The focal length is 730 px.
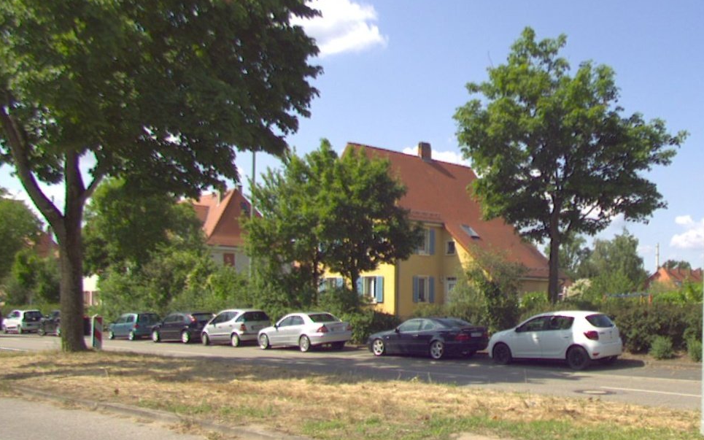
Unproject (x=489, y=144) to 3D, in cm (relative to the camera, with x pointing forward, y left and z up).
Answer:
(2367, -452, 239)

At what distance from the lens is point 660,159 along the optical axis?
69.7 feet

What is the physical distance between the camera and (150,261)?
1774 inches

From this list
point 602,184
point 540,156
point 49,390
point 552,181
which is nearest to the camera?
point 49,390

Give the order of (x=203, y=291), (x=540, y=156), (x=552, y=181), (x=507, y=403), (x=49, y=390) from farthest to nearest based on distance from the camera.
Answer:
(x=203, y=291)
(x=552, y=181)
(x=540, y=156)
(x=49, y=390)
(x=507, y=403)

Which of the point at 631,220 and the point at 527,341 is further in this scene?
the point at 631,220

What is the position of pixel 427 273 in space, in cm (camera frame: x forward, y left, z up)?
(4216, -445, -302)

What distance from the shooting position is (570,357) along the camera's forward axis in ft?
61.4

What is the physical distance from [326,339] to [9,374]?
1403 cm

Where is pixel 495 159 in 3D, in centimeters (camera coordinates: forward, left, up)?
(2186, -437, 178)

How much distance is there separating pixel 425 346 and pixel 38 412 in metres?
14.6

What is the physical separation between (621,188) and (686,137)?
3.22 metres

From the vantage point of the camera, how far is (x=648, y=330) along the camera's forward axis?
20.0 m

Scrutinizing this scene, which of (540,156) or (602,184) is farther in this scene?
(540,156)

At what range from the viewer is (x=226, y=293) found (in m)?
37.2

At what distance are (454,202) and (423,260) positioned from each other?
17.5ft

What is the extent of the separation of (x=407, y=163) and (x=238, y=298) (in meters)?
15.4

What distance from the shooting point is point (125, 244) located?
144 feet

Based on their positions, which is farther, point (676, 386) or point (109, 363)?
point (109, 363)

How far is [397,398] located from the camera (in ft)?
31.8

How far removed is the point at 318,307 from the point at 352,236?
11.7 ft

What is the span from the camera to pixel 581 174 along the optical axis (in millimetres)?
21957

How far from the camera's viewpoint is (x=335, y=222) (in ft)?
101
